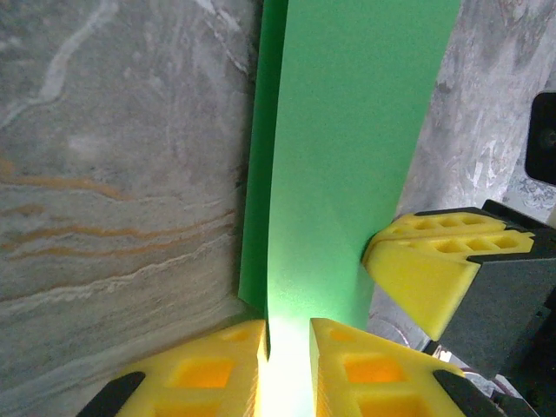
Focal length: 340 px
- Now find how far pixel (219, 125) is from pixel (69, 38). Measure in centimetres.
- Approx. 2.9 cm
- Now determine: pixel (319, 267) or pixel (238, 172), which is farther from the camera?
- Pixel (319, 267)
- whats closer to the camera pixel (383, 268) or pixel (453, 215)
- Pixel (383, 268)
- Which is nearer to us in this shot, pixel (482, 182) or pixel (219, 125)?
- Pixel (219, 125)
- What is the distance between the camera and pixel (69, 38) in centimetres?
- Approx. 4.6 cm
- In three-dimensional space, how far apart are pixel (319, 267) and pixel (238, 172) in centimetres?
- Approx. 5.6 cm
